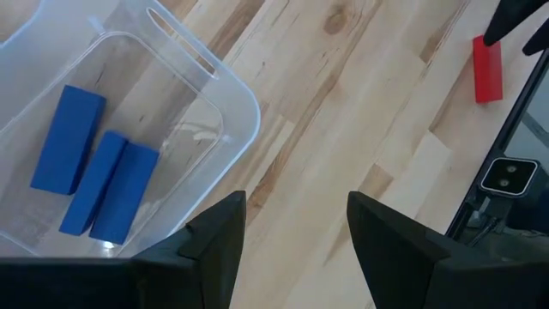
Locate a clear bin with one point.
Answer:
[129, 163]

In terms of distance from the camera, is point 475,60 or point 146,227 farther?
point 475,60

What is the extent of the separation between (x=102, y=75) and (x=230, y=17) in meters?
0.116

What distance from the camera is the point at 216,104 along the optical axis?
244 millimetres

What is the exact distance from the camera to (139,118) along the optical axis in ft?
0.740

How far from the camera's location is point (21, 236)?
206mm

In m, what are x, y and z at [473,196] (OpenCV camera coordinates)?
(0.241, 0.047, 0.336)

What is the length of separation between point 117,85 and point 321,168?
0.194m

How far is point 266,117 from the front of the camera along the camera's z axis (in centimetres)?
25.8

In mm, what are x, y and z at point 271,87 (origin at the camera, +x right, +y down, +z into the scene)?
(-5, -64, 258)

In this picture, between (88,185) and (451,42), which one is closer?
(88,185)

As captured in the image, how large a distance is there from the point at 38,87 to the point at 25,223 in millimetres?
102

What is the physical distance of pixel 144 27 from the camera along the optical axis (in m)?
0.223

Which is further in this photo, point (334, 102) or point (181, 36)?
point (334, 102)

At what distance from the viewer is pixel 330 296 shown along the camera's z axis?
11.42 inches

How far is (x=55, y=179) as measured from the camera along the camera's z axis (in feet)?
0.629

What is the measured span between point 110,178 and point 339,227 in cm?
21.3

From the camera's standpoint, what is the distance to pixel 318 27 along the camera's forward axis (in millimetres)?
269
